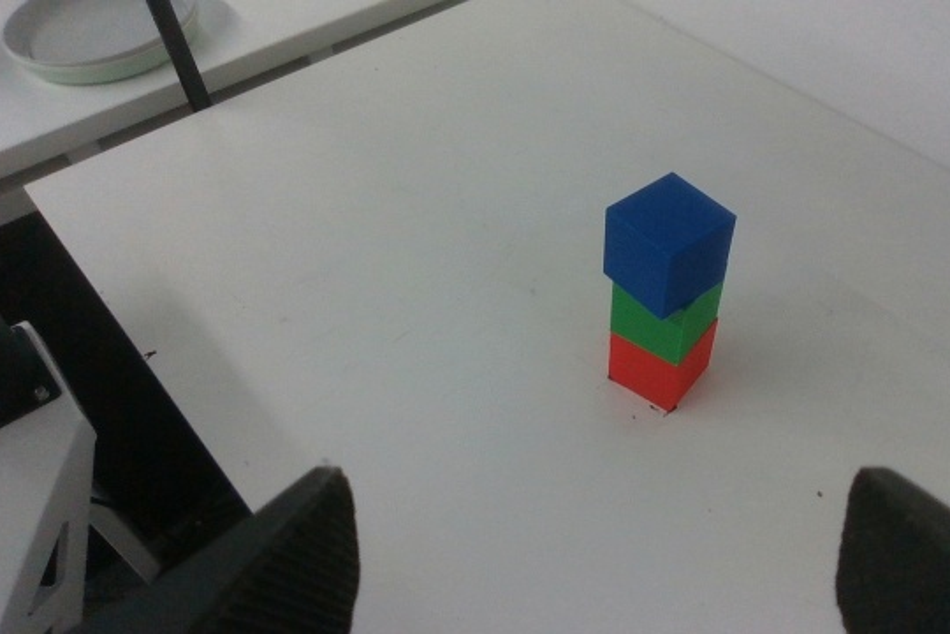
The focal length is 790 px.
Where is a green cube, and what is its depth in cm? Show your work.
Pixel: (667, 335)
Endpoints: (611, 324), (709, 324)
Size in pixels = 709 - 611 = 98 px
Physical size ≈ 6.0 cm
Distance = focal length × physical size / size in pixels = 790 × 6.0 / 98 = 48.4 cm
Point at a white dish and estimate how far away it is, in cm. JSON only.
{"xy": [81, 41], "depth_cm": 80.5}
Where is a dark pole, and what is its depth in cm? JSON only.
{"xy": [197, 94], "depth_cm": 73.9}
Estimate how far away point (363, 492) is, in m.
0.483
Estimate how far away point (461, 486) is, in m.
0.484
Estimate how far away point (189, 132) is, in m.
0.719
